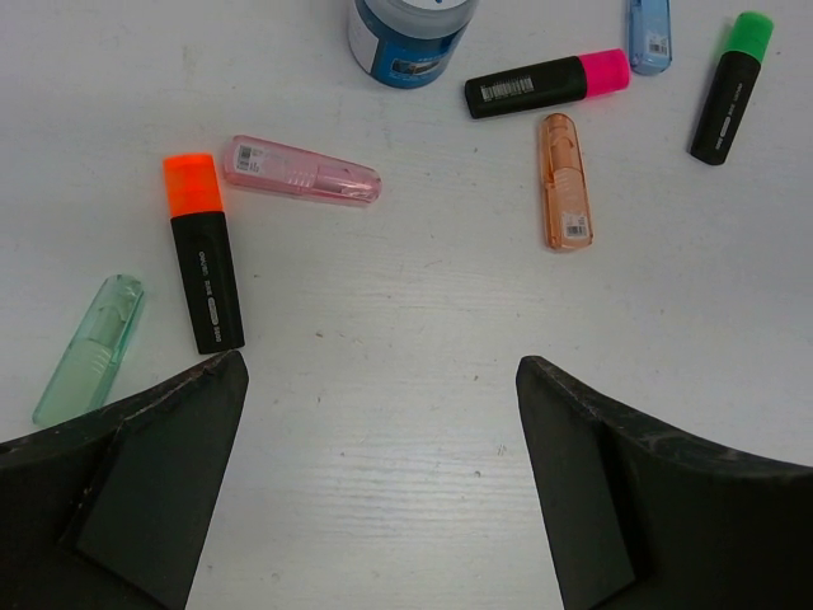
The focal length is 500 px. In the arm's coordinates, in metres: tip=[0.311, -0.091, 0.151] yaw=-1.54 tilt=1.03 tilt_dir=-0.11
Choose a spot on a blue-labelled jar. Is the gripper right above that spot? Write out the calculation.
Blue-labelled jar: at (409, 32)
Spot straight below the gripper: (337, 369)
Error right in the image ~ 0.027 m
Error up in the image ~ 0.164 m
Image right, in the arm's axes = (cos(yaw), sin(yaw)) = (cos(-1.54), sin(-1.54)) = (0.031, -1.000)
Image up, in the arm's axes = (-sin(yaw), cos(yaw)) = (1.000, 0.031)
Move = error right * image right + error up * image up = 0.027 * (0.031, -1.000) + 0.164 * (1.000, 0.031) = (0.165, -0.022) m
New position = tip + move = (0.311, -0.091) + (0.165, -0.022) = (0.476, -0.113) m
Length of the move = sqrt(0.165**2 + (-0.022)**2) = 0.166 m
Lined up (within 0.02 m)? 0.166 >= 0.02, so no
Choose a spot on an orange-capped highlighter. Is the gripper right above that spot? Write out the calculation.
Orange-capped highlighter: at (203, 248)
Spot straight below the gripper: (337, 369)
Error right in the image ~ -0.071 m
Error up in the image ~ 0.061 m
Image right, in the arm's axes = (cos(yaw), sin(yaw)) = (cos(-1.54), sin(-1.54)) = (0.031, -1.000)
Image up, in the arm's axes = (-sin(yaw), cos(yaw)) = (1.000, 0.031)
Move = error right * image right + error up * image up = -0.071 * (0.031, -1.000) + 0.061 * (1.000, 0.031) = (0.059, 0.073) m
New position = tip + move = (0.311, -0.091) + (0.059, 0.073) = (0.370, -0.018) m
Length of the move = sqrt(0.059**2 + 0.073**2) = 0.094 m
Lined up (within 0.02 m)? 0.094 >= 0.02, so no
